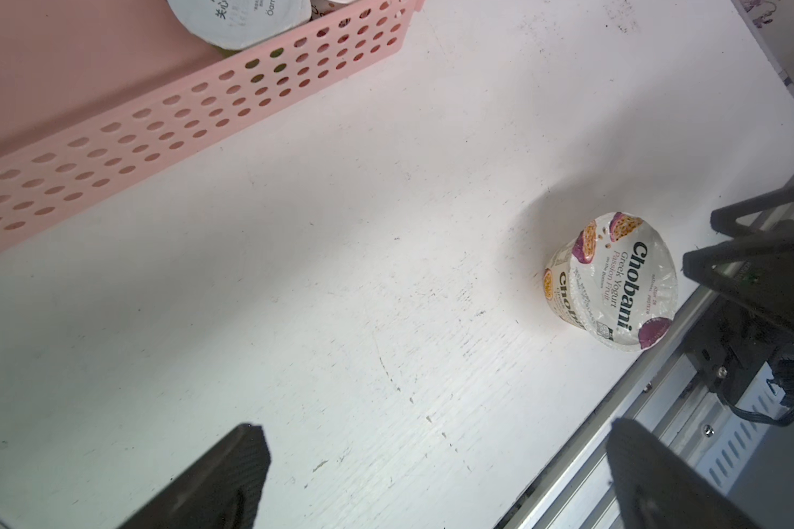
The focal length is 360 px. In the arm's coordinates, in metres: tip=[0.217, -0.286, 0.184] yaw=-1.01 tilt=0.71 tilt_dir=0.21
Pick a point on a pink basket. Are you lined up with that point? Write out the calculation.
Pink basket: at (154, 126)
Going straight down, the gripper lands at: (372, 355)
Error right in the image: about -0.126 m
Error up in the image: about 0.123 m
Image right, in the arm's axes = (cos(yaw), sin(yaw)) = (cos(-1.01), sin(-1.01)) = (0.532, -0.847)
Image up, in the arm's axes = (-sin(yaw), cos(yaw)) = (0.847, 0.532)
Move = error right * image right + error up * image up = -0.126 * (0.532, -0.847) + 0.123 * (0.847, 0.532) = (0.037, 0.172) m
Target = tip + move = (0.217, -0.286) + (0.037, 0.172) = (0.254, -0.114) m
Distance to move = sqrt(0.037^2 + 0.172^2) = 0.176 m
Lined up (within 0.02 m)? 0.176 >= 0.02, so no
